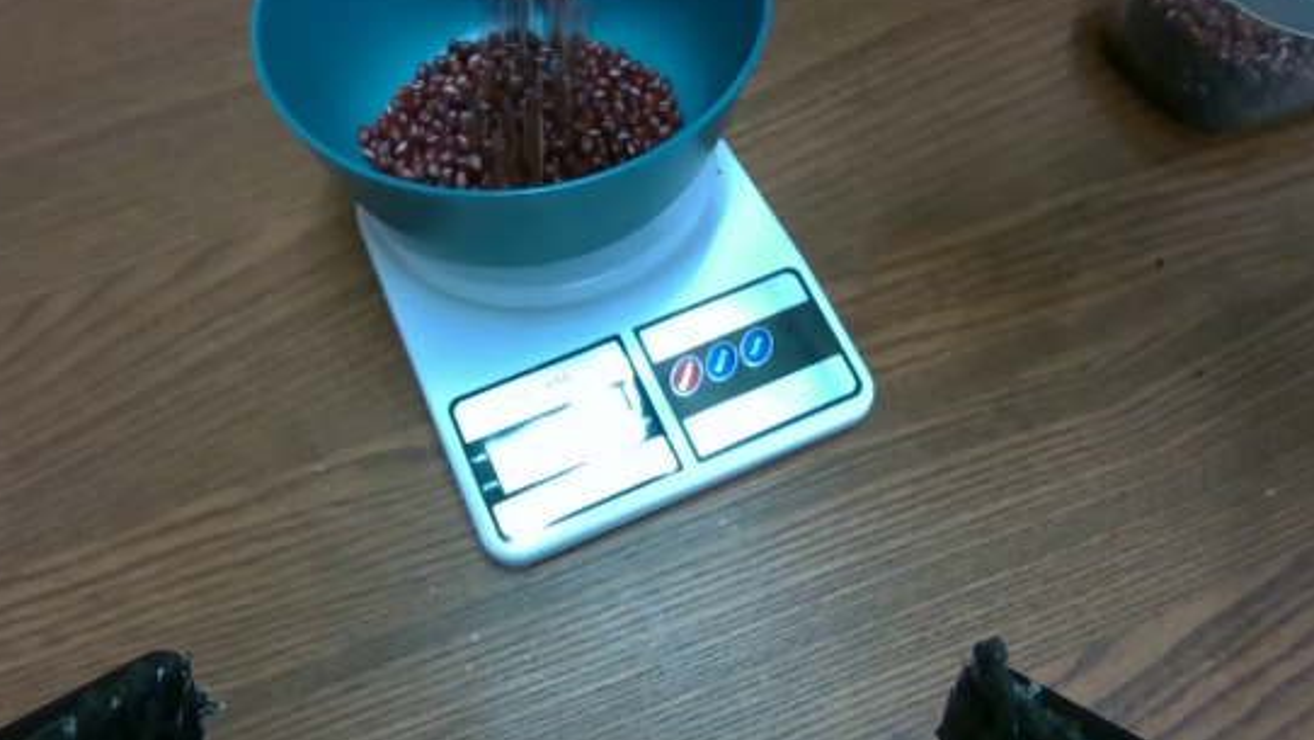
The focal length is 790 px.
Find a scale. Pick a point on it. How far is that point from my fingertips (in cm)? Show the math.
Where the fingertips would meet: at (578, 701), depth: about 9.5 cm
Scale: at (626, 382), depth: about 28.6 cm
Ahead = object depth - fingertip depth = 28.6 - 9.5 = 19.1 cm
Right of the fingertips: about 1.5 cm
Down from the fingertips: about -4.8 cm
Distance = sqrt(ahead^2 + right^2 + down^2) = sqrt(19.1^2 + 1.5^2 + (-4.8)^2) = 19.8 cm
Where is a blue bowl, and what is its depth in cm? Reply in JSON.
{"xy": [347, 35], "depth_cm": 29.1}
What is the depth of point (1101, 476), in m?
0.28
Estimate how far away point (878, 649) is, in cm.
26.3
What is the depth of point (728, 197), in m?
0.31
